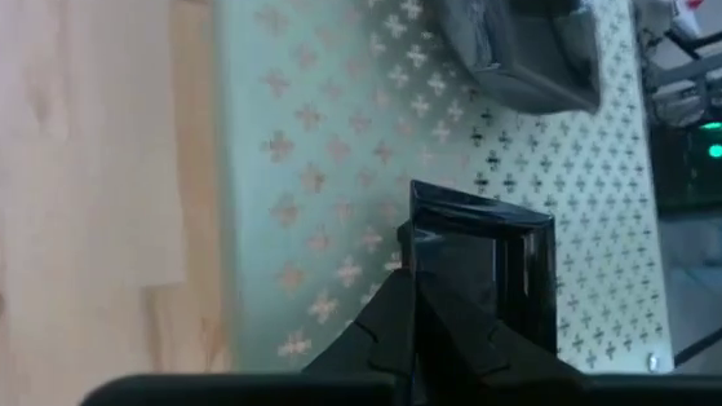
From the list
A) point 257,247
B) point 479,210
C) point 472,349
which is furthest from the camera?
point 479,210

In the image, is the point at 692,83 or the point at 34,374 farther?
the point at 692,83

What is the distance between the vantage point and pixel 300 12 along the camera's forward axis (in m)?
0.110

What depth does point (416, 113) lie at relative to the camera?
0.419 ft

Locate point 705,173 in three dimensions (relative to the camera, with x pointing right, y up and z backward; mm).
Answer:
(1871, 158, -2191)

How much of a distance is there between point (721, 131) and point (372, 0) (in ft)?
9.176

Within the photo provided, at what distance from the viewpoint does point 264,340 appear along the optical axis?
0.093 m

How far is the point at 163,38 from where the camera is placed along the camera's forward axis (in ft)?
0.728

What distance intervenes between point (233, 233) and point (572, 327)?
0.134 metres

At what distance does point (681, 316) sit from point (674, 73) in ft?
4.968

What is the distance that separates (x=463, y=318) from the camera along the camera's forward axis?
7.5cm

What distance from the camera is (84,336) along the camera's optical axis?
0.186 meters

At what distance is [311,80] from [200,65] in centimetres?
14.8

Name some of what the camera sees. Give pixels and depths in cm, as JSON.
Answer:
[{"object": "square plate", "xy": [492, 260], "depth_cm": 12.9}]

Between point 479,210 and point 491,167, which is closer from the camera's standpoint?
point 479,210

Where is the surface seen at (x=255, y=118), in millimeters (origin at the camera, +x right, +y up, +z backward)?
(-25, 20, -100)

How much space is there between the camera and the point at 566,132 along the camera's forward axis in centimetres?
17.3

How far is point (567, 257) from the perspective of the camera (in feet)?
0.529
